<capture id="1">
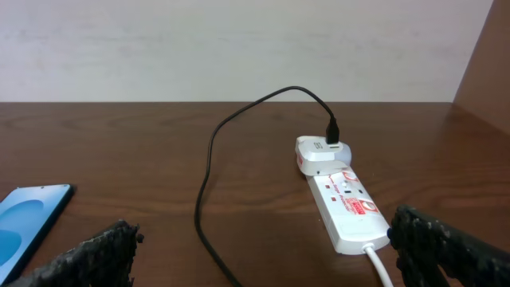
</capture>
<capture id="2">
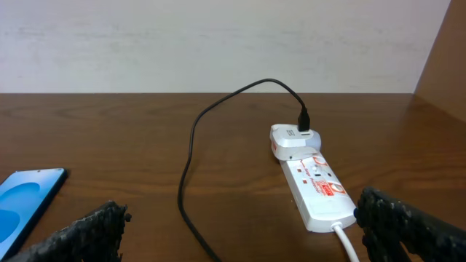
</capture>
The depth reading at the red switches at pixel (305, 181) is 308 mm.
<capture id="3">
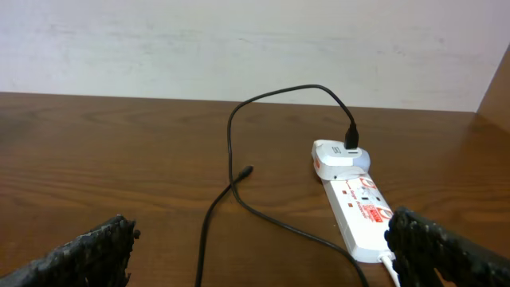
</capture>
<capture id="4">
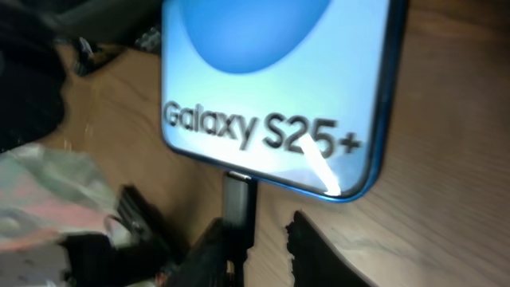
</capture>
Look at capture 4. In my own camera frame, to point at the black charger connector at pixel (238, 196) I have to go up.
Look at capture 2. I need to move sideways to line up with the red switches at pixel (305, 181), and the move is 96 mm right.
